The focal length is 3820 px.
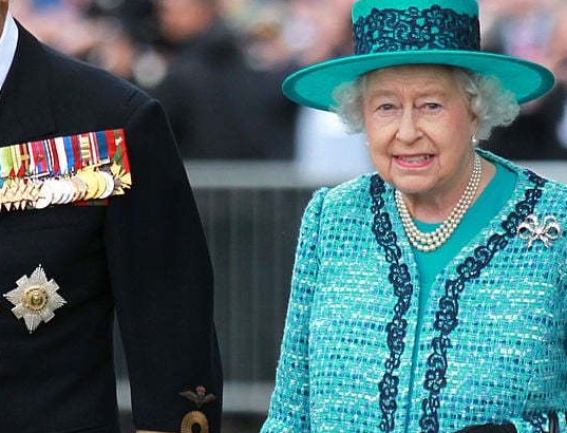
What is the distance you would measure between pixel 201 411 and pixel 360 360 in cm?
51

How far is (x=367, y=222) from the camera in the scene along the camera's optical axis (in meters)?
7.96

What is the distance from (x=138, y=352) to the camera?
8.02 meters

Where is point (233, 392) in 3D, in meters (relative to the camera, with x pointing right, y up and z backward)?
(-0.24, -0.85, -18.59)

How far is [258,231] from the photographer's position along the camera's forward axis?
729 inches

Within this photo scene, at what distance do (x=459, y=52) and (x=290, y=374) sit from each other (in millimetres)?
813

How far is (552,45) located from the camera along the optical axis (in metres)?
20.8

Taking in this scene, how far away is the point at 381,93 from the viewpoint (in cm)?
778

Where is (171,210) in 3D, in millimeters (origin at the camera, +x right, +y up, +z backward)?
(-236, 12, -8052)

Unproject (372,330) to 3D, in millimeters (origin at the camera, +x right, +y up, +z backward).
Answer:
(178, -228, -7676)

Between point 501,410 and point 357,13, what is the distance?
98cm

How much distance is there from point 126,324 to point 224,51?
1181cm

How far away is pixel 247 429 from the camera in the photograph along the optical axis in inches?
741

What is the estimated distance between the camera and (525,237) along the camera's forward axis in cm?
759

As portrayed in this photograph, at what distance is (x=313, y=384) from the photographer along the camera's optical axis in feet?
25.5

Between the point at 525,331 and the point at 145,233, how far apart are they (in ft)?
3.08

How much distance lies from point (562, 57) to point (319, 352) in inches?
506

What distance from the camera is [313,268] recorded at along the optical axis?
7.99 metres
